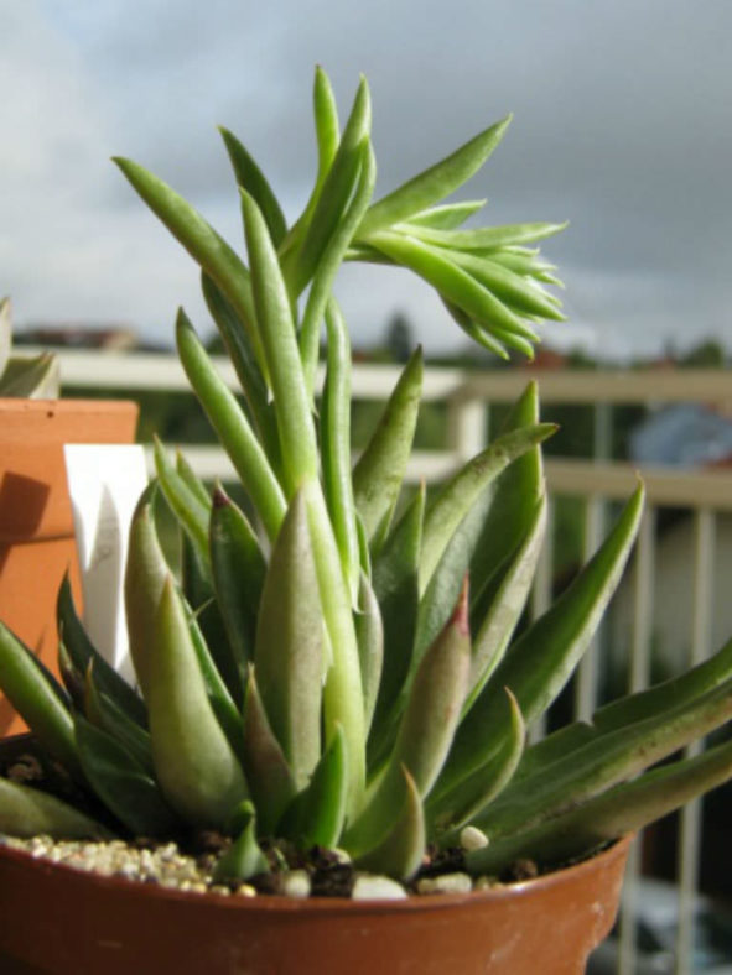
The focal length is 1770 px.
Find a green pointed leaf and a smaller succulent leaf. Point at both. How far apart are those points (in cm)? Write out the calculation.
Green pointed leaf: pixel (545, 651), depth ≈ 34.6 cm
Smaller succulent leaf: pixel (280, 353), depth ≈ 32.2 cm
Offset in the image plane ≈ 7.6 cm
Depth offset = 34.6 - 32.2 = 2.4 cm
Total distance = √(offset in the image plane² + depth offset²) = √(7.6² + 2.4²) = 8.0 cm
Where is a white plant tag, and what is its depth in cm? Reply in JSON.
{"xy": [104, 537], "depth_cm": 38.2}
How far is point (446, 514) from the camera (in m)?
0.356
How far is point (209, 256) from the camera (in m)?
0.329
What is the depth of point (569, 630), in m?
0.345
